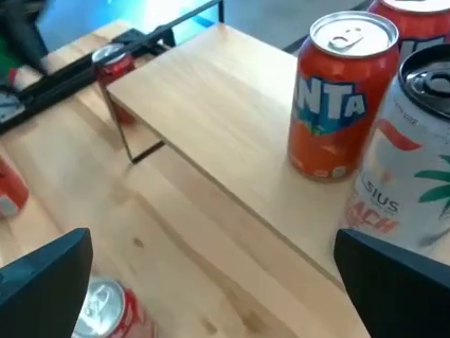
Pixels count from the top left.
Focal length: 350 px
To push the orange can located at (341, 95) off the nearer of the photo's left and right edges, which side of it do I poke, left or right?
(a) left
(b) right
a

Which side should I shove the white can located at (446, 159) from, left or right, so it slides out of the frame across the more distant side edge?
(a) right
(b) left
a

Would a student be correct in claiming the camera is closer to the orange can located at (341, 95) than to the white can located at (446, 159)?
(a) no
(b) yes
a

If the photo were rotated 90 degrees clockwise, which would be further right: the orange can located at (341, 95) or the white can located at (446, 159)?
(a) the orange can
(b) the white can
a

